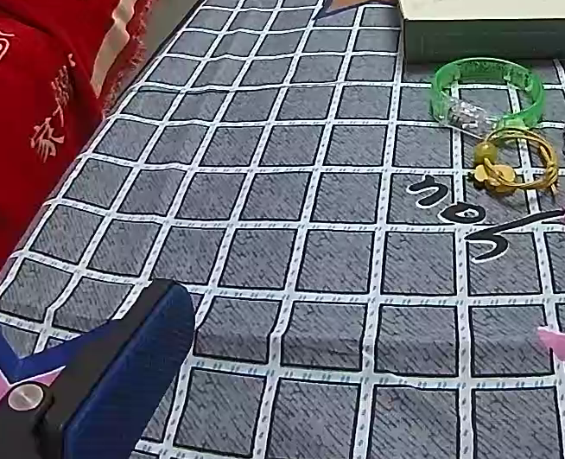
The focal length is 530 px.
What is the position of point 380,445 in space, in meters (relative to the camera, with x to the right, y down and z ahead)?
(0.033, 0.083, 0.189)

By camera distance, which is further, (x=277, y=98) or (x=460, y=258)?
(x=277, y=98)

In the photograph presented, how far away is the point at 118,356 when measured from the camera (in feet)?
0.293

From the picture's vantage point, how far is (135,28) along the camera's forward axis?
1.090 meters

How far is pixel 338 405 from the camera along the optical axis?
0.204m

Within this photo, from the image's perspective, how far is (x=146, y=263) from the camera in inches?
10.79

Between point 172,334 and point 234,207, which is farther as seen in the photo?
point 234,207

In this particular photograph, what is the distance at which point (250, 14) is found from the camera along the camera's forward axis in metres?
0.457

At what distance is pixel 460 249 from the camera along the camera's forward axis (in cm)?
24.4

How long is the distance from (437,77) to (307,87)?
0.090 metres

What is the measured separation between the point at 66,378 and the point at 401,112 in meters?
0.282

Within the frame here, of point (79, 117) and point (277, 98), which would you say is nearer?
point (277, 98)

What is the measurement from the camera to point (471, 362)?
20.3cm

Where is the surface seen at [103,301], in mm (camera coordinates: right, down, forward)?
(-91, 38, 258)

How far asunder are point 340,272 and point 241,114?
0.491 ft

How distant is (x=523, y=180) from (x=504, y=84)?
0.311 ft

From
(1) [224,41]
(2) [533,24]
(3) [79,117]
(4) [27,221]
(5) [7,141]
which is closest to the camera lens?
(2) [533,24]

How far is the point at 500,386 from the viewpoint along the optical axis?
0.194 m

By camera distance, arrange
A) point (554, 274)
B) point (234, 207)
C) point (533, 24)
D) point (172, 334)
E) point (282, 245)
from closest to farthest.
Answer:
1. point (172, 334)
2. point (554, 274)
3. point (282, 245)
4. point (234, 207)
5. point (533, 24)

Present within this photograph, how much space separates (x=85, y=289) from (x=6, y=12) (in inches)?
34.03

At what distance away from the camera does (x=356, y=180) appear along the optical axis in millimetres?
289

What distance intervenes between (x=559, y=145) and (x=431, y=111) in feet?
0.274

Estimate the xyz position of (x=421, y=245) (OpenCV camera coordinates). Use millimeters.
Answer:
(66, 9, 250)
